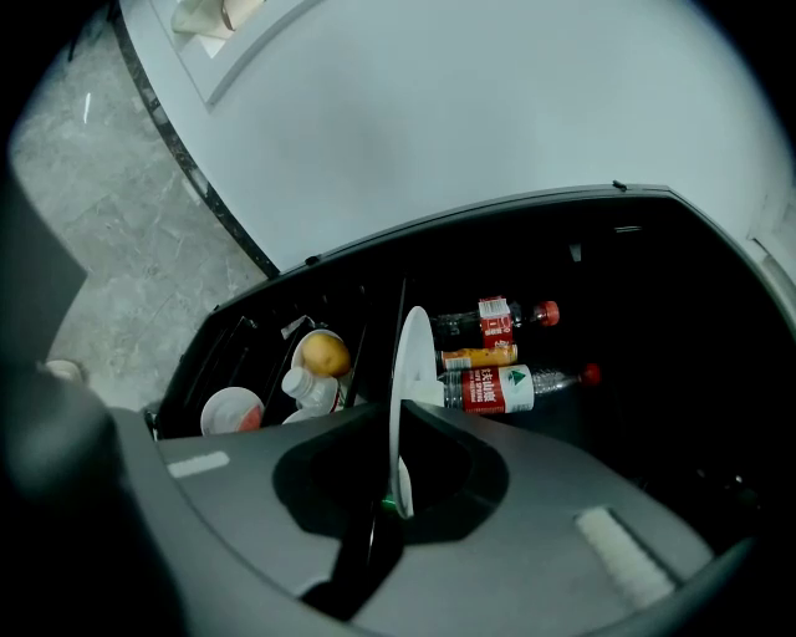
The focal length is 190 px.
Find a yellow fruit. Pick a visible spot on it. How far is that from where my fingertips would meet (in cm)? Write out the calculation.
Where the fingertips would meet: at (387, 402), depth ≈ 10.7 cm
Yellow fruit: at (325, 352), depth ≈ 26.6 cm
Ahead = object depth - fingertip depth = 26.6 - 10.7 = 15.9 cm
Right of the fingertips ≈ -10.3 cm
Down from the fingertips ≈ 0.4 cm
Distance = sqrt(ahead^2 + right^2 + down^2) = sqrt(15.9^2 + (-10.3)^2 + 0.4^2) = 18.9 cm
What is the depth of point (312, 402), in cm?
22.6
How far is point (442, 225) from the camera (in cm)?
17.3
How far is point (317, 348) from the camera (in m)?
0.27
